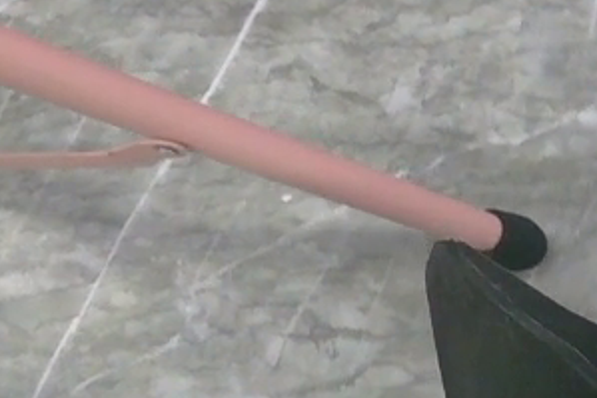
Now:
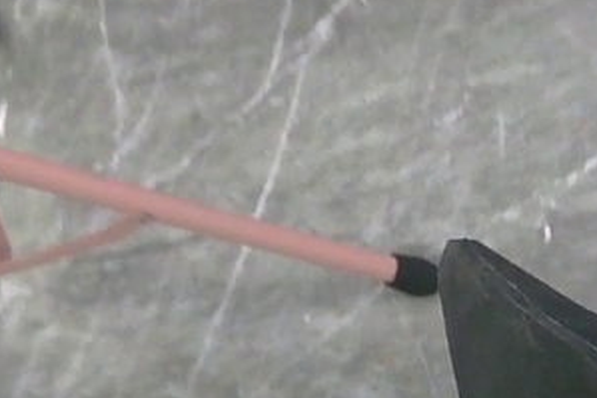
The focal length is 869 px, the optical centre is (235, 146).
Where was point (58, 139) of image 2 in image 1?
out of view
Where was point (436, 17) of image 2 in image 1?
out of view
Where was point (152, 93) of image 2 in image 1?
out of view
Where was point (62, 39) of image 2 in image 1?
out of view
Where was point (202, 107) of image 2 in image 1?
out of view
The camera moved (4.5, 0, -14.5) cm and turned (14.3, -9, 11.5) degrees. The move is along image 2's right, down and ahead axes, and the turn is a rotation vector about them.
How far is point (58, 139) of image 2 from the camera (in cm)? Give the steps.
In image 1: out of view, so can't triangulate
Depth ≈ 57.6 cm
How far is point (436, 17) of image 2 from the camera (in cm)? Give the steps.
In image 1: out of view, so can't triangulate
Depth ≈ 51.3 cm
